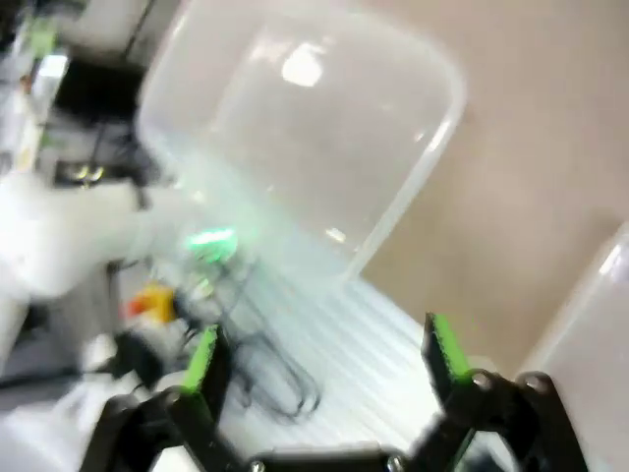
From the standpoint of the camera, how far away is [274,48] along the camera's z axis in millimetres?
395

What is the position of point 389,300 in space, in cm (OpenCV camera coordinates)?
(7.3, 5.5, 34.1)

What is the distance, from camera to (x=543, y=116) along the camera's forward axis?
257 millimetres

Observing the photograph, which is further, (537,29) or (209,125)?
(209,125)

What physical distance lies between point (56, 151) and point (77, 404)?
1940mm

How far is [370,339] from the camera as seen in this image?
19.79 inches

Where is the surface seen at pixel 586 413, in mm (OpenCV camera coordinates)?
(258, 162, 242)

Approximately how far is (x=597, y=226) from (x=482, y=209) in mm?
110

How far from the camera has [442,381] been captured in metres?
0.106

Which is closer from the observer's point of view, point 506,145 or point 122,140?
point 506,145

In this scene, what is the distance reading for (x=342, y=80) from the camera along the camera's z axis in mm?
353

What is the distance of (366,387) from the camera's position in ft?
1.670

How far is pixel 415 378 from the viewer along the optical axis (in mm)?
475

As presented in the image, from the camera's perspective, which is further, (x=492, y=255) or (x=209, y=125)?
(x=209, y=125)

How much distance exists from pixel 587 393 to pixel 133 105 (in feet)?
5.625

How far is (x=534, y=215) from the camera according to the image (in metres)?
0.270

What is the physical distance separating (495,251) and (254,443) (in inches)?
23.29

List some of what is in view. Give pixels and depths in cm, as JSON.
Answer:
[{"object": "basket", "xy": [296, 118], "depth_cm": 38.4}]
